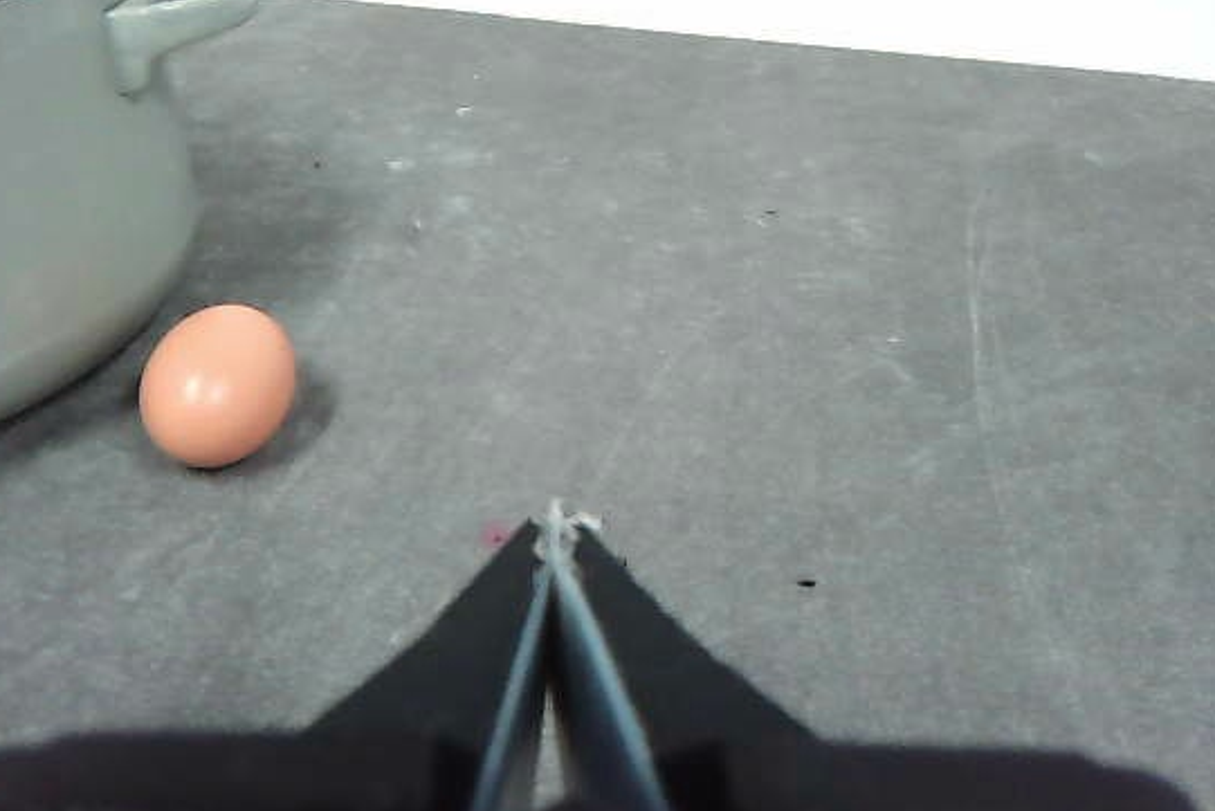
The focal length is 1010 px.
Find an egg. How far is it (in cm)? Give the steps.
Position in the image: (218, 378)
Endpoints: (158, 445), (280, 323)
Size in the image = sqrt((280 - 158)^2 + (445 - 323)^2) = 173 px
Real size: about 5.2 cm
Depth = focal length * real size / size in the image = 1010 * 5.2 / 173 = 30.4 cm
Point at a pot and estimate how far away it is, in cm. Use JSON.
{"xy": [14, 194], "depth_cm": 27.5}
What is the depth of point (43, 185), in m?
0.282
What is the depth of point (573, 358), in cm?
37.3
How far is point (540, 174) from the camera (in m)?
0.510
